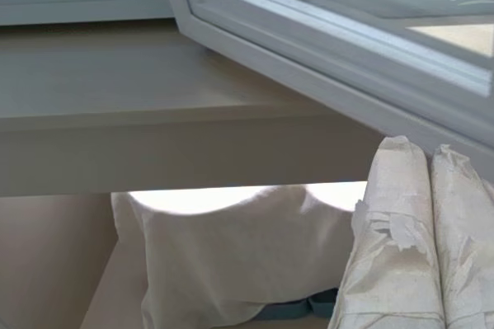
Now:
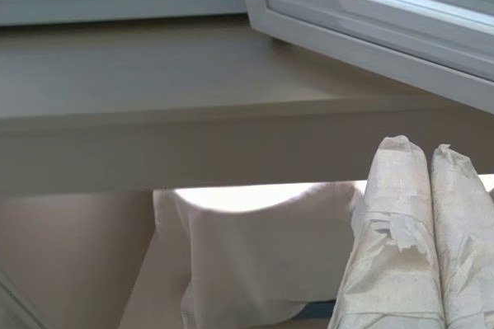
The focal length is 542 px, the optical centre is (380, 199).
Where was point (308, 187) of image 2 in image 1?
[259, 190]
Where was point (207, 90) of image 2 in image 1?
[134, 95]
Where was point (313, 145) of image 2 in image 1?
[243, 150]
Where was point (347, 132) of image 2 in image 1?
[275, 137]
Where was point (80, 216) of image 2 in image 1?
[38, 218]
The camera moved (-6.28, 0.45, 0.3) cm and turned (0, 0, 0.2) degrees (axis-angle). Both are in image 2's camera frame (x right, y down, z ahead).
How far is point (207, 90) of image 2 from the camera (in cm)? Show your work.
Match in image 1: (134, 95)
Lens distortion: small
Without the rotation = (134, 95) rotated by (0, 0, -0.2) degrees = (134, 96)
Disparity in x = 134 - 207 = -73 px
Pixels from centre = 134 - 380 = -246 px
Depth = (focal length * move right - pixels from centre * move ahead) / disparity = (542 * (-6.28) - (-246) * 0.3) / (-73) = (-3403.76 - (-73.8)) / (-73) = -3329.96 / (-73) = 45.6 cm
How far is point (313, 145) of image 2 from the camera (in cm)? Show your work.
Match in image 1: (243, 150)
Lens distortion: small
Without the rotation = (243, 150) rotated by (0, 0, -0.2) degrees = (243, 150)
Disparity in x = 243 - 313 = -70 px
Pixels from centre = 243 - 380 = -137 px
Depth = (focal length * move right - pixels from centre * move ahead) / disparity = (542 * (-6.28) - (-137) * 0.3) / (-70) = (-3403.76 - (-41.1)) / (-70) = -3362.66 / (-70) = 48.0 cm
